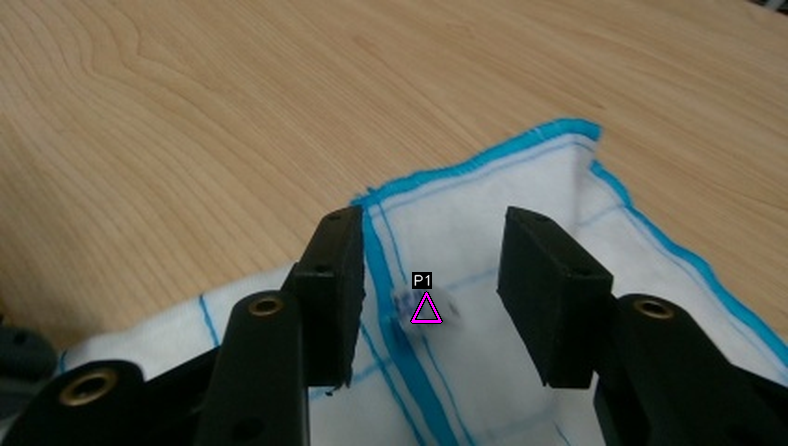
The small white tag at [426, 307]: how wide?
Approx. 22 mm.
